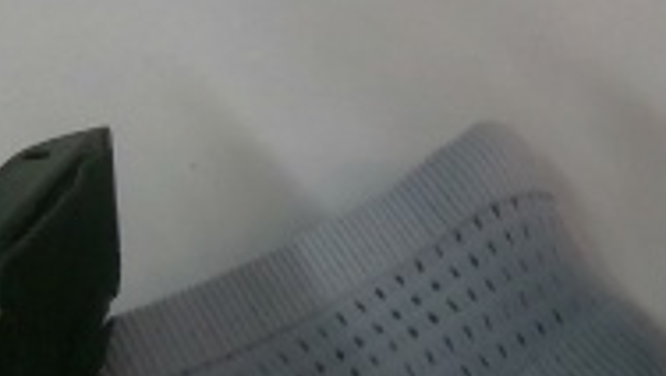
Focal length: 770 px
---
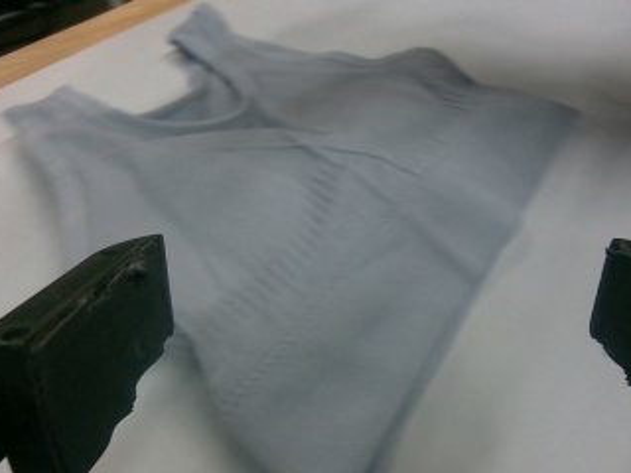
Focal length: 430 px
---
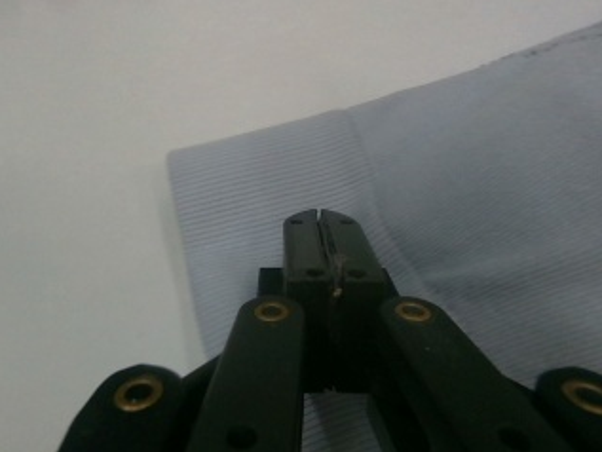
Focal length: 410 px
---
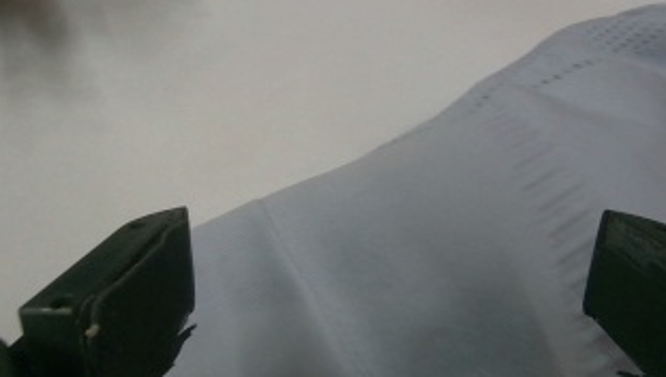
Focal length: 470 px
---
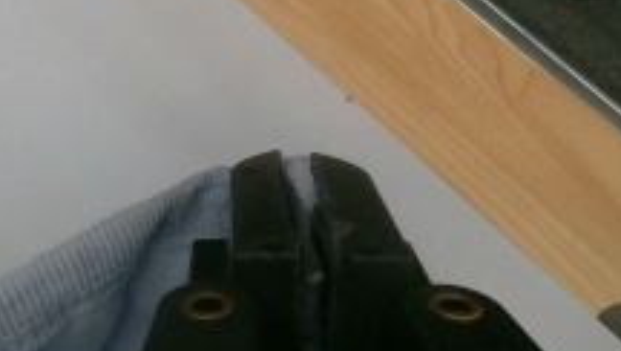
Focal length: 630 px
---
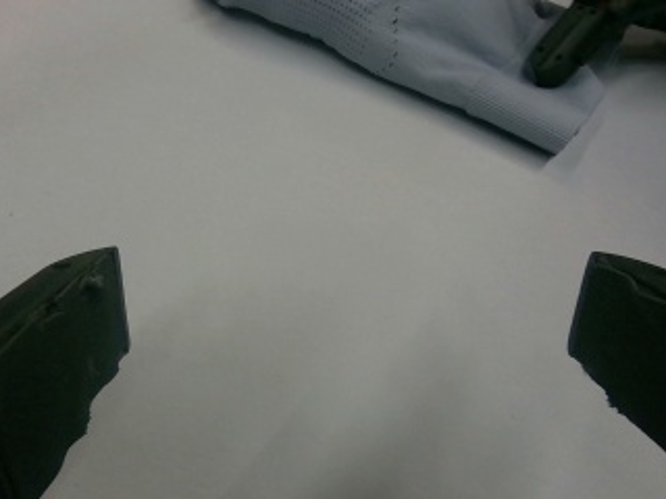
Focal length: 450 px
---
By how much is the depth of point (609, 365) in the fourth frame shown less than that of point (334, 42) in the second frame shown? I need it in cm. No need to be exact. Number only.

28

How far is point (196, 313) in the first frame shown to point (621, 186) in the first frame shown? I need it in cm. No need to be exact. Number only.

9

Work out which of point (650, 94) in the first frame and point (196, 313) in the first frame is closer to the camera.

point (196, 313) in the first frame

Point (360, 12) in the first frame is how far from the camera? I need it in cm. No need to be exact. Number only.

16

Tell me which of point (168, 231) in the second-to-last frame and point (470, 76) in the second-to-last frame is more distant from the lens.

point (470, 76) in the second-to-last frame

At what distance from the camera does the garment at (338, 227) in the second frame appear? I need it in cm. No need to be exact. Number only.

21

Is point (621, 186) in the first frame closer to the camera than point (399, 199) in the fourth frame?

Yep

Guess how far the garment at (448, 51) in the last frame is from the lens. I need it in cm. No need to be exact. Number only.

26

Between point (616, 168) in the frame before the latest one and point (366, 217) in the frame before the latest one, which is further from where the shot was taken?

point (616, 168) in the frame before the latest one

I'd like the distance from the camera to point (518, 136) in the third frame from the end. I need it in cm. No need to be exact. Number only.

17

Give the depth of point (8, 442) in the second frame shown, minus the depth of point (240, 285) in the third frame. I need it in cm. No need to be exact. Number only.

-4

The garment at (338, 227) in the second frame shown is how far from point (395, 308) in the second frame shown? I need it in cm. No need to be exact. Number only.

5

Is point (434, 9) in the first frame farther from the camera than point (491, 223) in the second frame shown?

Nope

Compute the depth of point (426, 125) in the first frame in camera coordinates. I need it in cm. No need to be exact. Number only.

15

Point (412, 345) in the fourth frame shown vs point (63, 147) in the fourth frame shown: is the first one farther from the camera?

Nope

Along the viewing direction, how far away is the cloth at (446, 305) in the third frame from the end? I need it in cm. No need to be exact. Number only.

14

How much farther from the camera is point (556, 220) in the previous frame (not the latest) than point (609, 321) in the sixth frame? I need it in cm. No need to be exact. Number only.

20

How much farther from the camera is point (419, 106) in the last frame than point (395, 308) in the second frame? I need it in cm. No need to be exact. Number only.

7

